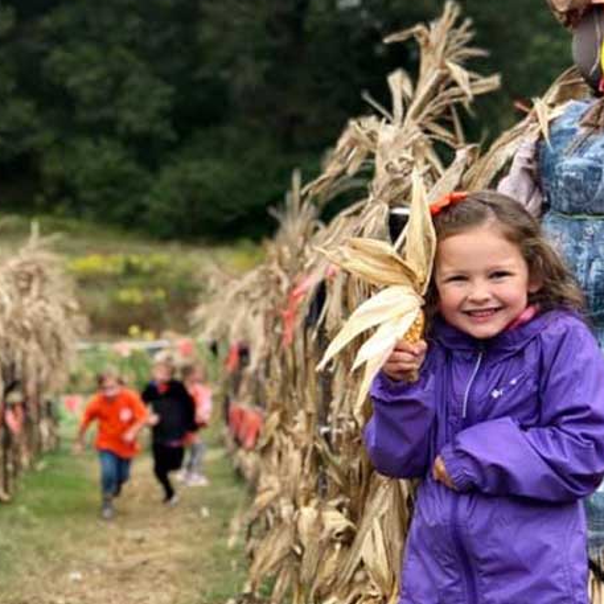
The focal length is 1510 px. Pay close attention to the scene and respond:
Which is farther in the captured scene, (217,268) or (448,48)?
(217,268)

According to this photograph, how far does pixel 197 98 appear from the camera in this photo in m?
42.3

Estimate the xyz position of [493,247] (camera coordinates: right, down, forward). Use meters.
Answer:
(0.38, -0.11, 2.99)

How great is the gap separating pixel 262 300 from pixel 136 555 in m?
2.61

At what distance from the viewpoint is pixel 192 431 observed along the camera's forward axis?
40.6ft

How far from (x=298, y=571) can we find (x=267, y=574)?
41cm

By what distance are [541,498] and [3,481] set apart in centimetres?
934

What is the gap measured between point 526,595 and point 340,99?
36.6m

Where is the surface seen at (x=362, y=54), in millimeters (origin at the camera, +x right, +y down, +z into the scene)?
(1560, -6357, 39335)

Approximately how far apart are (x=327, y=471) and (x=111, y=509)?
20.2ft

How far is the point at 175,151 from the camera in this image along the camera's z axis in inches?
1631

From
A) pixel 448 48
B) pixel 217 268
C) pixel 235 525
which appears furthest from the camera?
pixel 217 268

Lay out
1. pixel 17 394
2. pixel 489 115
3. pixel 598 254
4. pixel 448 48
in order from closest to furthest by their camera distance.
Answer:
1. pixel 598 254
2. pixel 448 48
3. pixel 17 394
4. pixel 489 115

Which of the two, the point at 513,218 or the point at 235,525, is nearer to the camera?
the point at 513,218

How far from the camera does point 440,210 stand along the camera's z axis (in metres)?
3.10

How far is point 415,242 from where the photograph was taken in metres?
3.02

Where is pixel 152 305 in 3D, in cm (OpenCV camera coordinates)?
(-278, 7, 2812)

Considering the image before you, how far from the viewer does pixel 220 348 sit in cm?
1735

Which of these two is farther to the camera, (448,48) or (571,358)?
(448,48)

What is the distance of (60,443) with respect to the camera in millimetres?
18163

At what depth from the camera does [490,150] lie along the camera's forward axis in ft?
13.2

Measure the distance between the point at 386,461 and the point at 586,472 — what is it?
0.40 meters

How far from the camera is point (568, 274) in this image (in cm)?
314
